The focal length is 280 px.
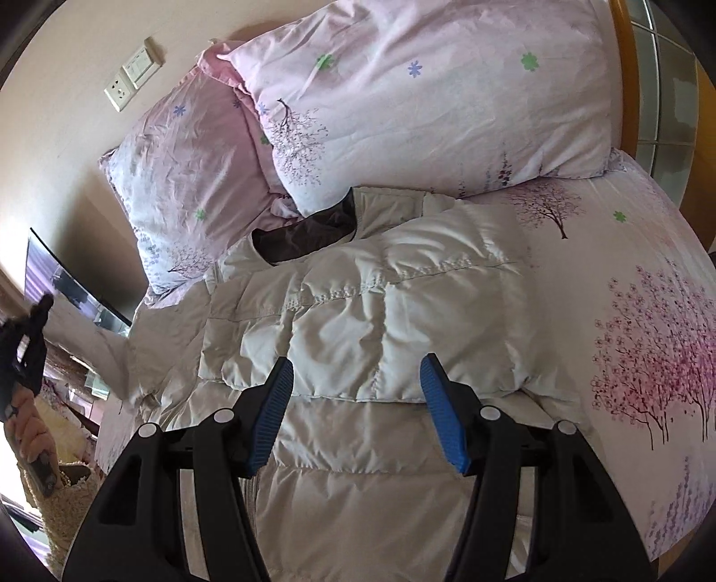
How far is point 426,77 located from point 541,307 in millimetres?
264

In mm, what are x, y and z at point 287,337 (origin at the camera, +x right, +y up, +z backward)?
(-65, -43, -247)

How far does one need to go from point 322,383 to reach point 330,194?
0.852 feet

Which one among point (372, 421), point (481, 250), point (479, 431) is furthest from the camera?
point (481, 250)

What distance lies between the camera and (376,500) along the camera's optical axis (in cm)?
13.2

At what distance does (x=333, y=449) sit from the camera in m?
0.17

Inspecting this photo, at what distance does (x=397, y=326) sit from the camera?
7.95 inches

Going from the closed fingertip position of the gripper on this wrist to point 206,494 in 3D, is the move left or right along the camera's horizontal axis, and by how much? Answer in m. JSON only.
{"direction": "left", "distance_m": 0.037}

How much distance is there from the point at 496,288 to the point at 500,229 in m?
0.07

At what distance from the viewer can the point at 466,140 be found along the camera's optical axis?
0.26 m

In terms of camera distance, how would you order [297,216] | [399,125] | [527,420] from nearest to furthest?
[527,420]
[399,125]
[297,216]

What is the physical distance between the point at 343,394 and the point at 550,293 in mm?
216

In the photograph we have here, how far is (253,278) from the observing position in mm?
321

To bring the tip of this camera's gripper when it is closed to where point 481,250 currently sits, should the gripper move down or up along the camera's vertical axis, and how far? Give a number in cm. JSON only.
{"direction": "up", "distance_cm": 7.0}

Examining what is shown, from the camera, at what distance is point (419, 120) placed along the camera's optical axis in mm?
260

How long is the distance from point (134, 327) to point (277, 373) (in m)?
0.49

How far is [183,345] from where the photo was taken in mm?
353

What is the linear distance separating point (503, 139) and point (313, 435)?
1.145 feet

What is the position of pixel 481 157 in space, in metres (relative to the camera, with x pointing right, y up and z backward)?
(0.144, 0.156, -0.273)

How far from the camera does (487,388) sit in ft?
0.53

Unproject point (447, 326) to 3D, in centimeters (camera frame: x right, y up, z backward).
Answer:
(6.2, -2.5, -18.5)

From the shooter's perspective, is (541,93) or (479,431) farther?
(541,93)

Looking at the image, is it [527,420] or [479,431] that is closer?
[479,431]

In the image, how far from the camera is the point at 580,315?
198 millimetres

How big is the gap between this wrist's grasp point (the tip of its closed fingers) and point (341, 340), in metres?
0.09

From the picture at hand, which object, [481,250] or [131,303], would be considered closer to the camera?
[481,250]

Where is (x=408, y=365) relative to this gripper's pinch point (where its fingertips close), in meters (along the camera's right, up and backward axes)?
(0.033, -0.015, -0.053)
